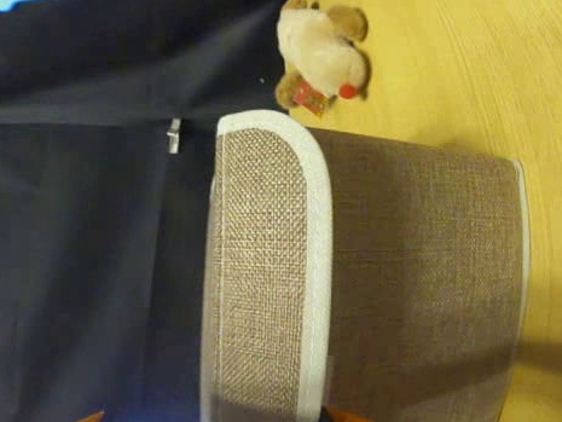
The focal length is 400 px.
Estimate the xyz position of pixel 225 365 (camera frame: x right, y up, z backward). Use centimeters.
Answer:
(-1.9, -6.6, -13.6)

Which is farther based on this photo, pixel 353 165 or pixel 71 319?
pixel 71 319

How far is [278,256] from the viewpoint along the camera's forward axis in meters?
0.134

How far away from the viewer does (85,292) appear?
0.939m

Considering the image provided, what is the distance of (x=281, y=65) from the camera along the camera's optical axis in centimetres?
97.8

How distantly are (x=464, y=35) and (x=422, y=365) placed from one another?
27.7cm

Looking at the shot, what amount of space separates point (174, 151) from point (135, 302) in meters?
0.492

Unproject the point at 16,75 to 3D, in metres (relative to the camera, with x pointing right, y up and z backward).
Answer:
(-0.692, 0.457, -0.852)

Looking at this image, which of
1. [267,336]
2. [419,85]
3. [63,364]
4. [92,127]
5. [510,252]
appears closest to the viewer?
[267,336]

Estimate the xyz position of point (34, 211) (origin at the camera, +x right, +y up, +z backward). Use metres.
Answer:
(-0.682, 0.017, -0.957)

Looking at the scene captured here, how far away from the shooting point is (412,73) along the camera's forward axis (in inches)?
13.74

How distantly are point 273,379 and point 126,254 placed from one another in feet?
3.125

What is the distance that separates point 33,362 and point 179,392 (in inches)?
16.81

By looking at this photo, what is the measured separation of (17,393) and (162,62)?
3.704ft

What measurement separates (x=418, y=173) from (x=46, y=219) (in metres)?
1.048

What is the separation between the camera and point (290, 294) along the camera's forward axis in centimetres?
13.1

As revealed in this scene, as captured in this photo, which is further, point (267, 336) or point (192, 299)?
point (192, 299)

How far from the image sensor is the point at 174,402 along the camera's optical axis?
0.916m

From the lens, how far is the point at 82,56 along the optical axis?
843 millimetres

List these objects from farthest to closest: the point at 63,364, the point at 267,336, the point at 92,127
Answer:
the point at 92,127
the point at 63,364
the point at 267,336

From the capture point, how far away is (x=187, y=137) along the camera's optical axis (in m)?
1.096

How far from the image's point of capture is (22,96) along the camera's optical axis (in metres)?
0.961

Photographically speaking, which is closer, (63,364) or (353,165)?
(353,165)
